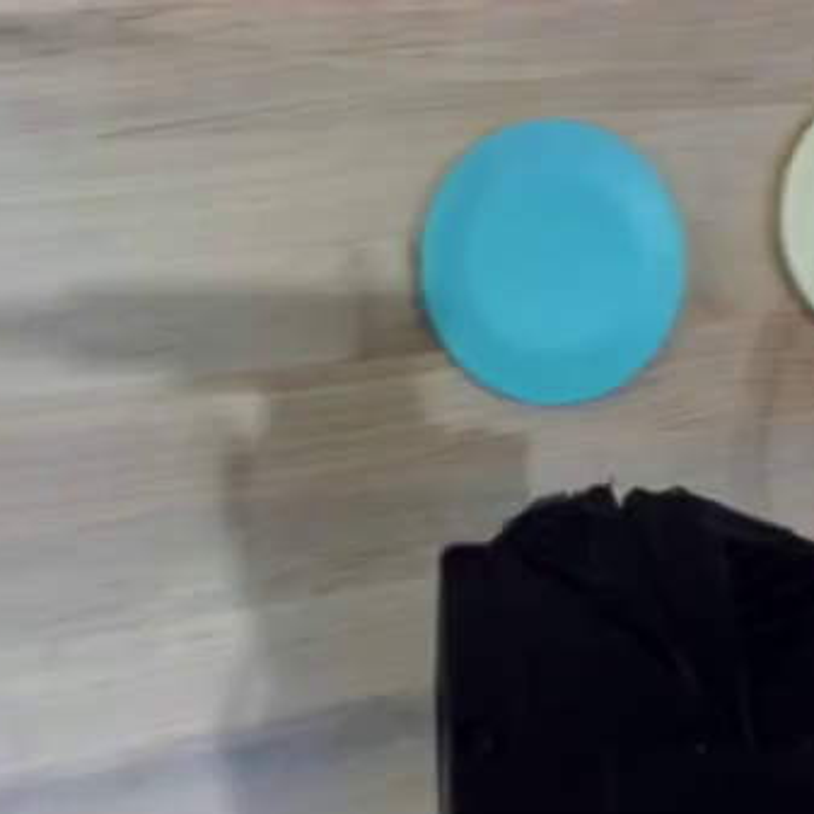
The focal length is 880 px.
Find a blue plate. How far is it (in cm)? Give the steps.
Location: (551, 242)
Opposite edges: (553, 121), (553, 404)
Span in pixels = 404 - 121 = 283 px
Physical span ≈ 11.5 cm
Depth = focal length · physical span / span in pixels = 880 · 11.5 / 283 = 35.8 cm
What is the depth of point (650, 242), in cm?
37.0
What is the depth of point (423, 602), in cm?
36.5
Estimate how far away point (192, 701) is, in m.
0.345
